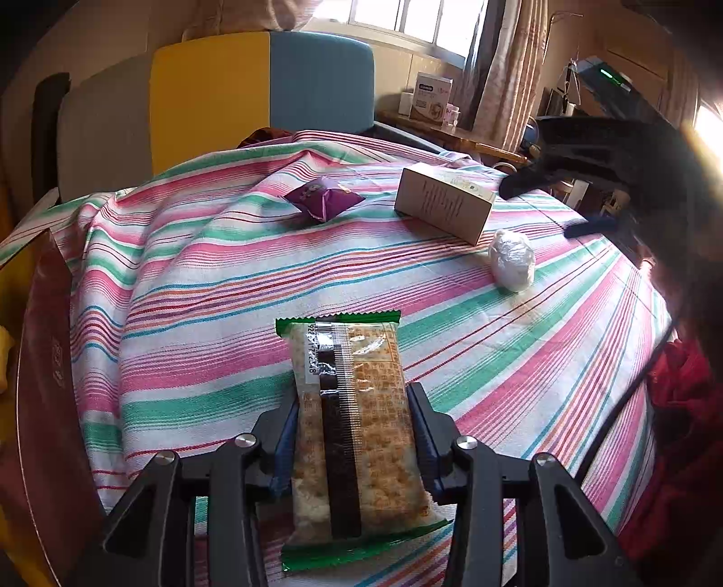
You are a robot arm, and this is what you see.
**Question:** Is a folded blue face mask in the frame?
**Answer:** No.

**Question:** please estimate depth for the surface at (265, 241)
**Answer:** Around 20.4 cm.

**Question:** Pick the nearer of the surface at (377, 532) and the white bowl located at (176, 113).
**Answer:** Not in the image.

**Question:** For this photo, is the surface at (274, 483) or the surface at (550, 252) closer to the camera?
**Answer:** The surface at (274, 483).

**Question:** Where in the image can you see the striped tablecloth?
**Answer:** (190, 289)

